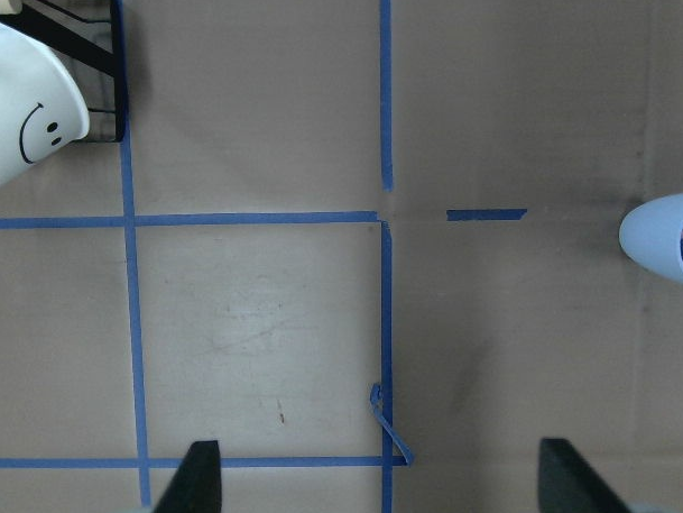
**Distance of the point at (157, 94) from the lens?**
approximately 473 millimeters

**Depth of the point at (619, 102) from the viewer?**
approximately 467 millimeters

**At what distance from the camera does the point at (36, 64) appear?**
approximately 353 millimeters

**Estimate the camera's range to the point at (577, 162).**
approximately 473 millimeters

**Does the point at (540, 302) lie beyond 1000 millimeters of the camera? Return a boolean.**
false

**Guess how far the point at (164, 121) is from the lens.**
approximately 475 millimeters

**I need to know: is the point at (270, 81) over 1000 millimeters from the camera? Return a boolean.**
false

